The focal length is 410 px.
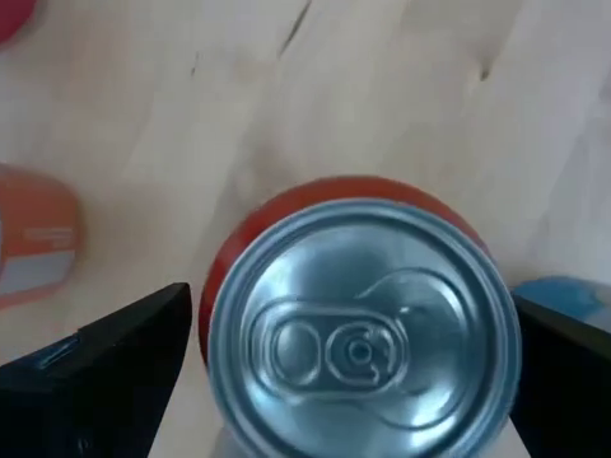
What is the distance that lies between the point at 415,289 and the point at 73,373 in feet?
0.191

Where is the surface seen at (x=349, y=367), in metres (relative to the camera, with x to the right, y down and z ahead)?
(0.008, 0.025, 0.076)

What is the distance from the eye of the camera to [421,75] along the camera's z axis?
0.194 meters

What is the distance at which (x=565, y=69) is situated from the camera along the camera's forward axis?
0.635ft

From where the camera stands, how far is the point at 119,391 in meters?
0.070

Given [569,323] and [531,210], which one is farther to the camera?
[531,210]

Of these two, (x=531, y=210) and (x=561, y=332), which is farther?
(x=531, y=210)

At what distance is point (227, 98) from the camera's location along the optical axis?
0.639ft

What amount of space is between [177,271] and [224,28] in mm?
119

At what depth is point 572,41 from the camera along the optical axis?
193 millimetres

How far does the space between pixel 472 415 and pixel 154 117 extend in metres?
0.180

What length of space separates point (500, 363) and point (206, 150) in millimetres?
158

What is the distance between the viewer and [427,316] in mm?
76

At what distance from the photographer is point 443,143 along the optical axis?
0.638 ft

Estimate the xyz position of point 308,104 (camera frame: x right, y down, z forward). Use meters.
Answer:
(0.001, -0.058, 0.195)

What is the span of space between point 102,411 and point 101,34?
0.191 m

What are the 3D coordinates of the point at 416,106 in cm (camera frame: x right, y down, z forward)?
(5.1, -5.7, 19.4)

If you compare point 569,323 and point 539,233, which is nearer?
point 569,323

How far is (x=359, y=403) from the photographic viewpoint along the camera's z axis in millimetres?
77

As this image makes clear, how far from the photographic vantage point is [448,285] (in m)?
0.075

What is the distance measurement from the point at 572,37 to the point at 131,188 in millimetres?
216
